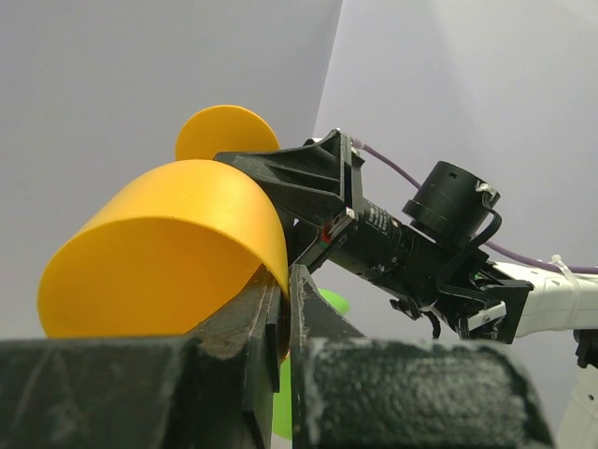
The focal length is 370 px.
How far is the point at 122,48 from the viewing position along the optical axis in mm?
573

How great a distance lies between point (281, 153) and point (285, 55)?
0.71m

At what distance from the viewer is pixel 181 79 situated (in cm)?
67.1

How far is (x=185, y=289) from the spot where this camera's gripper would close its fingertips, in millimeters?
51

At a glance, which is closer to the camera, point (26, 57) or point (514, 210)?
point (26, 57)

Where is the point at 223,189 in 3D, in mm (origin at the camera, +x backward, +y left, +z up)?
(-131, 28, 14)

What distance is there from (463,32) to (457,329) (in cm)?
78.2

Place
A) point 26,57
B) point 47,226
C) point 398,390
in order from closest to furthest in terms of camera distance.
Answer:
point 398,390, point 26,57, point 47,226

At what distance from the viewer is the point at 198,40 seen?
2.190ft

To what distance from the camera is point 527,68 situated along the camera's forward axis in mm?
768

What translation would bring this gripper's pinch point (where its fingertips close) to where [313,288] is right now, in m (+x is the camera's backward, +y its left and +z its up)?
(0.037, -0.008, -0.002)

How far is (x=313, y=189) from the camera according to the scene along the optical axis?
0.22 meters

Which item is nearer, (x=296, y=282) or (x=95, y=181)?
(x=296, y=282)

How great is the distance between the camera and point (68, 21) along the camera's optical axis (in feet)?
1.66

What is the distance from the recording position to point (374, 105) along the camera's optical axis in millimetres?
949

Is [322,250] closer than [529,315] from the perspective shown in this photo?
Yes

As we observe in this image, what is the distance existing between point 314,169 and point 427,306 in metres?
0.14

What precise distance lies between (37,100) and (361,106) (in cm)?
71.3

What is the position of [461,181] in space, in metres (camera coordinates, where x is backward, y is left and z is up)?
(-0.275, -0.119, 0.035)

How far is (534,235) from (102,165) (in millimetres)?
865

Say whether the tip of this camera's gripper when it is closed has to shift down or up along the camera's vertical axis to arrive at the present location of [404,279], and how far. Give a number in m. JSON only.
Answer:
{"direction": "down", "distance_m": 0.023}

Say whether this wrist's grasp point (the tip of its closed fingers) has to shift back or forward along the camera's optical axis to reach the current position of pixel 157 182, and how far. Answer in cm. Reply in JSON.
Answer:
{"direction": "back", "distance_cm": 2.3}

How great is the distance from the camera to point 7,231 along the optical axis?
0.55 meters

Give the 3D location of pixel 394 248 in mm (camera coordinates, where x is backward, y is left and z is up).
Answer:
(-274, -69, -15)

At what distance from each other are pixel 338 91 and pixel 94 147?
64.4 cm

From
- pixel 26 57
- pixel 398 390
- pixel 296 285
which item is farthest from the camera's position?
pixel 26 57

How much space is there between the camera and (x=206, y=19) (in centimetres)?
66.5
